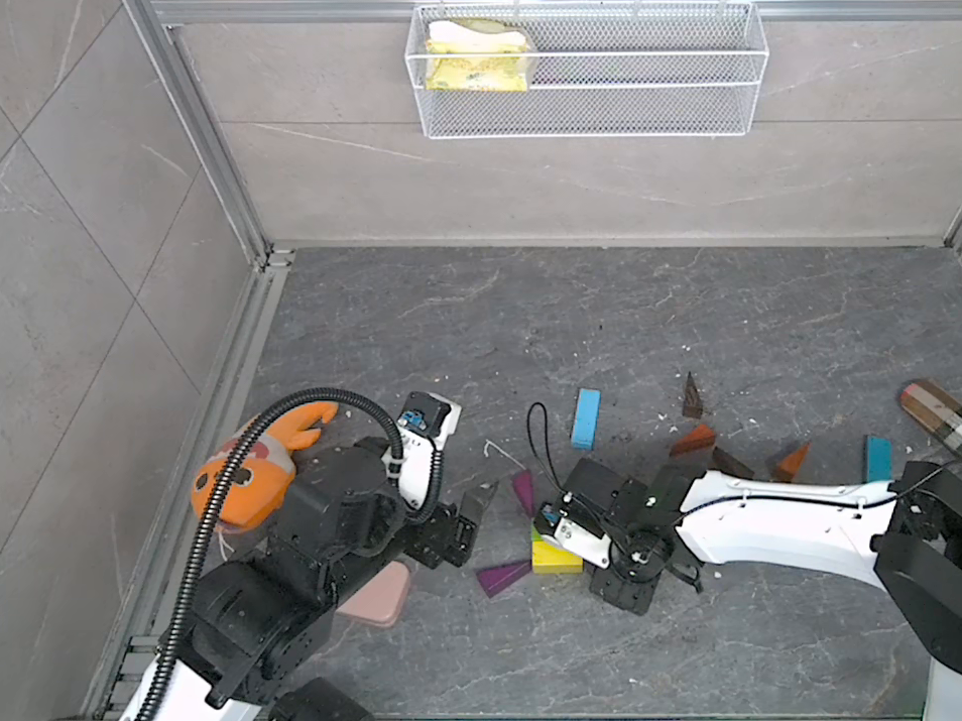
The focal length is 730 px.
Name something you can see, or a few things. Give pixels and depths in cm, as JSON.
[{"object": "purple wedge", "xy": [495, 579], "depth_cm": 85.8}, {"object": "orange red wedge", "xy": [703, 437], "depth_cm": 98.2}, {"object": "dark brown wedge upright", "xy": [693, 406], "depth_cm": 100.4}, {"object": "orange plush fish toy", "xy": [269, 467], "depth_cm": 88.4}, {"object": "pink rounded case", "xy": [382, 602], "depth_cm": 83.9}]
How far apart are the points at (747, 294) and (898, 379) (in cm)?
25.3
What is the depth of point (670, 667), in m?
0.819
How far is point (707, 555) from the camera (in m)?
0.613
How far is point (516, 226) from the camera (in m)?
1.244
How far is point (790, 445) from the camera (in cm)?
99.4
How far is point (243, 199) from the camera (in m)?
1.173
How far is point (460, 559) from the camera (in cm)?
64.4
